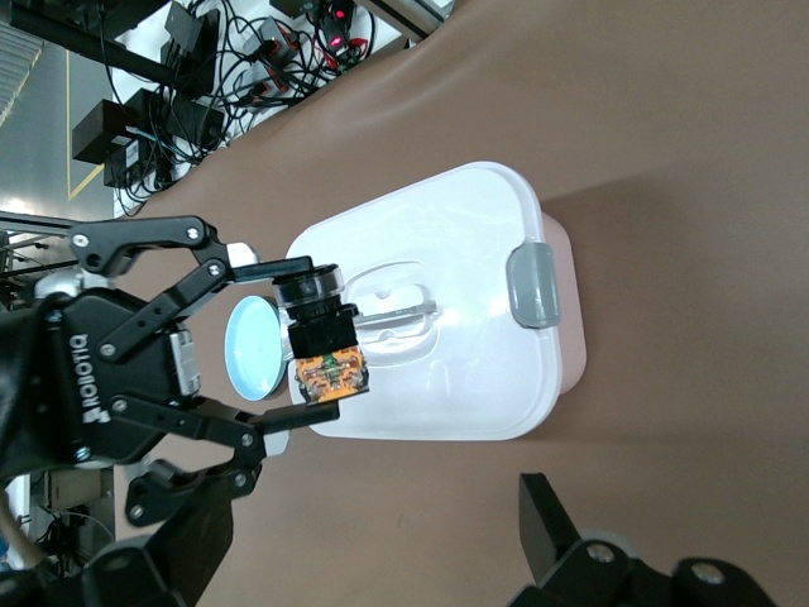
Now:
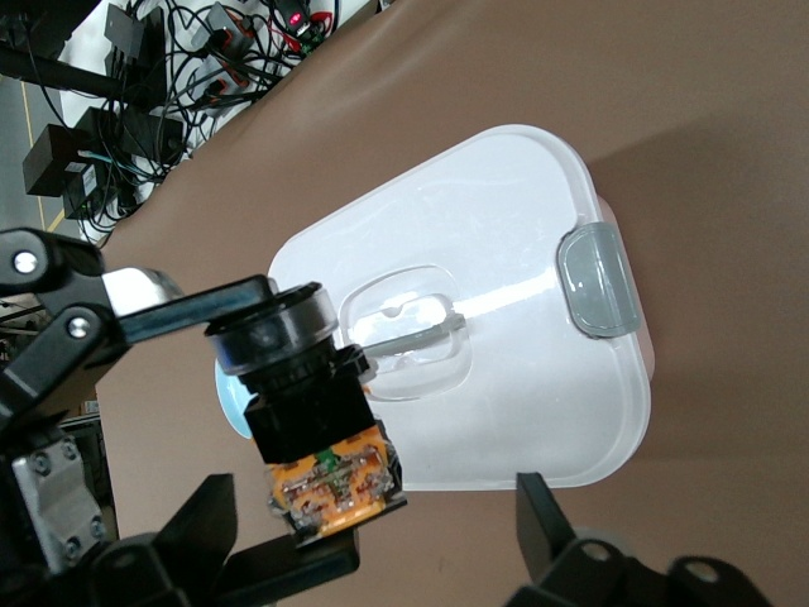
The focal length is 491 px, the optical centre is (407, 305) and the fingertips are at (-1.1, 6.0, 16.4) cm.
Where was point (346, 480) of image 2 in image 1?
[338, 373]
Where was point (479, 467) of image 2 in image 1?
[431, 420]
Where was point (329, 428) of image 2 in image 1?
[333, 342]
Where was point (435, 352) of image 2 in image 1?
[411, 329]
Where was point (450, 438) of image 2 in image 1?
[413, 397]
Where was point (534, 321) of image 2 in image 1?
[485, 311]
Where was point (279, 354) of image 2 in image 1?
[310, 299]
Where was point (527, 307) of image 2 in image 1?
[482, 300]
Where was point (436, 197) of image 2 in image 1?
[427, 209]
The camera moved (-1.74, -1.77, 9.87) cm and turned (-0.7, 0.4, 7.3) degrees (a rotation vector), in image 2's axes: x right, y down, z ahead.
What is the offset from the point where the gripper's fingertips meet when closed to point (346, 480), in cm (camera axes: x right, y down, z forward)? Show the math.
In image 1: (338, 373)
Lens distortion: small
With the camera's turn undone = (338, 373) rotated by (0.7, -0.4, -7.3) degrees = (343, 375)
Parallax in y = 375 - 480 = -105 px
Pixels from centre = 375 - 305 = 70 px
Depth = (focal length * move down - pixels from centre * move ahead) / parallax = (491 * (-1.77) - 70 * 9.87) / (-105) = (-869.07 - 690.9) / (-105) = -1559.97 / (-105) = 14.9 cm
Right of the camera = (x - centre x) * depth / focal length = (346 - 407) * 14.9 / 491 = -1.9 cm
Down from the camera = (y - centre y) * depth / focal length = (480 - 305) * 14.9 / 491 = 5.3 cm
From the fingertips = (right, down, depth) - fingertips = (-1.9, 5.3, 14.9) - (-1.1, 6.0, 16.4) = (-0.8, -0.7, -1.5) cm
Would closing now pinch that exact spot? yes
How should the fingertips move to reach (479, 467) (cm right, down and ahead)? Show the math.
In image 1: (431, 420)
Lens distortion: small
With the camera's turn undone = (431, 420) rotated by (0.7, -0.4, -7.3) degrees = (442, 410)
Parallax in y = 410 - 467 = -57 px
Pixels from centre = 410 - 305 = 105 px
Depth = (focal length * move down - pixels from centre * move ahead) / parallax = (491 * (-1.77) - 105 * 9.87) / (-57) = (-869.07 - 1036.35) / (-57) = -1905.42 / (-57) = 33.4 cm
Right of the camera = (x - centre x) * depth / focal length = (479 - 407) * 33.4 / 491 = 4.9 cm
Down from the camera = (y - centre y) * depth / focal length = (467 - 305) * 33.4 / 491 = 11.0 cm
From the fingertips = (right, down, depth) - fingertips = (4.9, 11.0, 33.4) - (-1.1, 6.0, 16.4) = (6.0, 5.0, 17.0) cm
Would closing now pinch that exact spot? no
